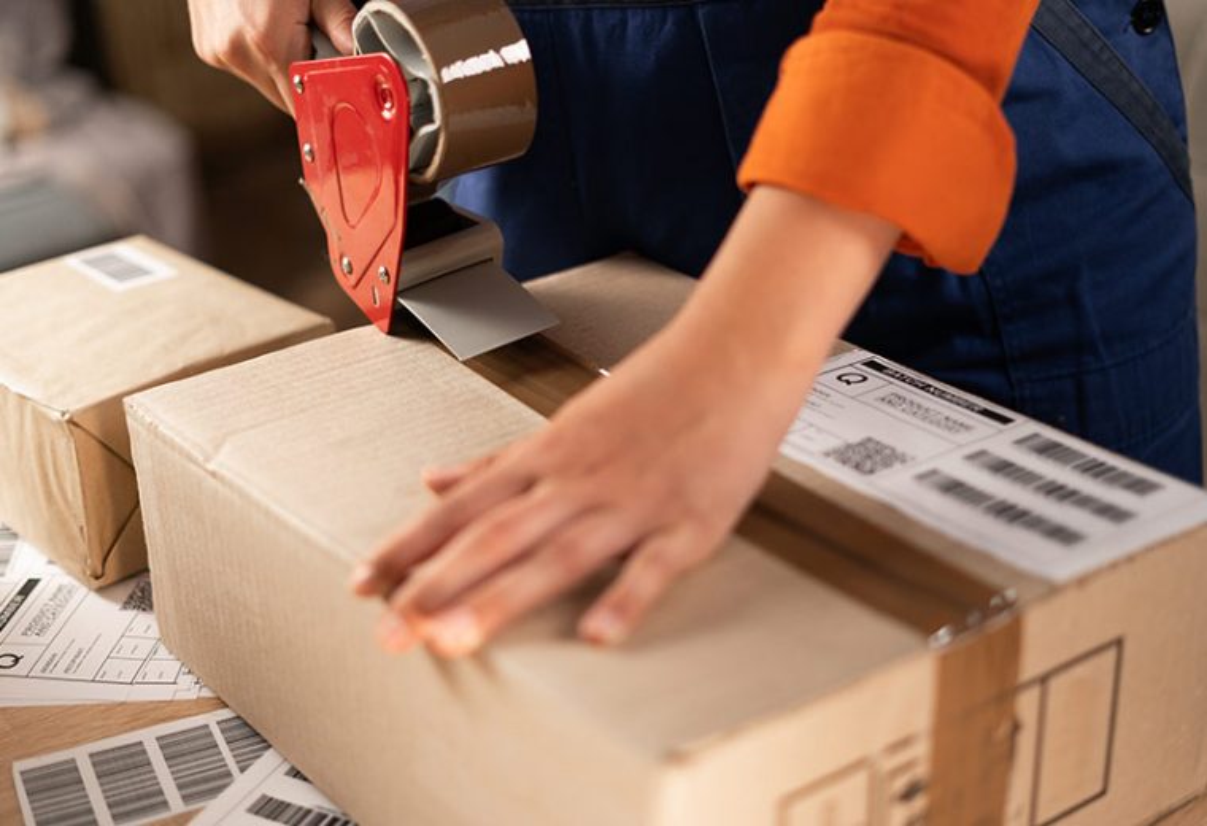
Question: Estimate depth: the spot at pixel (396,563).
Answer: 825 mm

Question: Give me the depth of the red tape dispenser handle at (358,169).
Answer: 1019 mm

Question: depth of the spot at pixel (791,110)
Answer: 850 mm

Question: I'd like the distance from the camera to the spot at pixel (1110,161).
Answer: 1071 mm

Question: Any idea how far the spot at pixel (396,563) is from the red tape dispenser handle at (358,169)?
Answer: 255 mm

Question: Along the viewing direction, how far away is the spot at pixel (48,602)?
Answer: 1078 mm

